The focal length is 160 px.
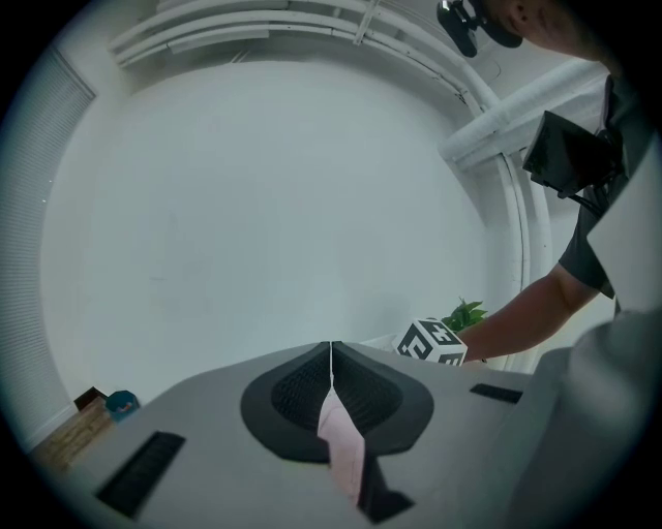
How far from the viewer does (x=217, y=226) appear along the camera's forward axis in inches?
19.41

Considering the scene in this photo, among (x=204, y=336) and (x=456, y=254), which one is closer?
(x=204, y=336)

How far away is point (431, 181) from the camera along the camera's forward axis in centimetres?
81.3

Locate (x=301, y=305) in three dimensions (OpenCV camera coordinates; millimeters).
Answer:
(-107, 148, 572)

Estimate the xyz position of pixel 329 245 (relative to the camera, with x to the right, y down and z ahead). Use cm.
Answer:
(-0.2, -8.3, 61.5)

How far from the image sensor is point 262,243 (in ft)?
1.766

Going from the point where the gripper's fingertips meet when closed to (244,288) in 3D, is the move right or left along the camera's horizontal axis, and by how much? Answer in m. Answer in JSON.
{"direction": "left", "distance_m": 0.311}

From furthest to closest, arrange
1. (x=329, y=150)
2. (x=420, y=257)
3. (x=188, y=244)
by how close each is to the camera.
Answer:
(x=420, y=257)
(x=329, y=150)
(x=188, y=244)

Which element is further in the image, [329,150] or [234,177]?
[329,150]

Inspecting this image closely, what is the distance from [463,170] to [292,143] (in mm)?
1337

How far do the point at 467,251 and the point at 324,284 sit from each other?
3.411ft

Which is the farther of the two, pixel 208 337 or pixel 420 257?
pixel 420 257

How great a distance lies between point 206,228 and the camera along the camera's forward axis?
1.576 feet

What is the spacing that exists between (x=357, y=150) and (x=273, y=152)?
416 millimetres

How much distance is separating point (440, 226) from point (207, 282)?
119.5cm

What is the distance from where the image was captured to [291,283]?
56.4 cm

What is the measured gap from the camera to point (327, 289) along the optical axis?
23.82 inches

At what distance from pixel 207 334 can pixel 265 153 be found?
751mm

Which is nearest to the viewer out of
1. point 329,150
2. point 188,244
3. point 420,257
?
point 188,244

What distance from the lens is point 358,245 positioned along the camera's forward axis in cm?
64.8

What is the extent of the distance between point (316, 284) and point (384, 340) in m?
0.320

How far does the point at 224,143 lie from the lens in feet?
1.596

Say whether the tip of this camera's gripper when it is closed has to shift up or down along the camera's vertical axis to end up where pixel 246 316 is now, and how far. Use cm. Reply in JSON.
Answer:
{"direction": "down", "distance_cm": 12.9}

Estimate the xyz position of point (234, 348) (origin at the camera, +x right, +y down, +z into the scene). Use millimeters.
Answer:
(-354, 307, 485)

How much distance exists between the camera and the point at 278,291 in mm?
549

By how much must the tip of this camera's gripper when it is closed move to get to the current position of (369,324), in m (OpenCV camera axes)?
(0.170, 0.212, 0.554)

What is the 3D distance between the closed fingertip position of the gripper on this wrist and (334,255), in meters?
0.519
